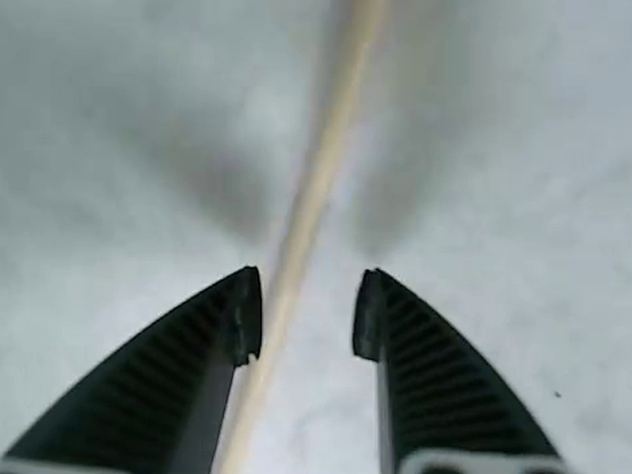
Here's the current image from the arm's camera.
Q: Tell me how far into the scene the spot at [481, 118] sits, measured from the camera.
Options: 118 millimetres | 55 millimetres
A: 118 millimetres
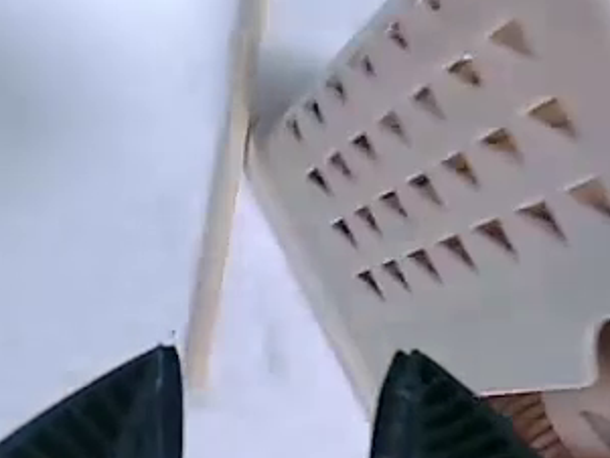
Q: Tell me how far into the scene the spot at [256, 357] sits, measured from the camera.
Options: 135 millimetres | 190 millimetres | 96 millimetres | 268 millimetres
A: 268 millimetres
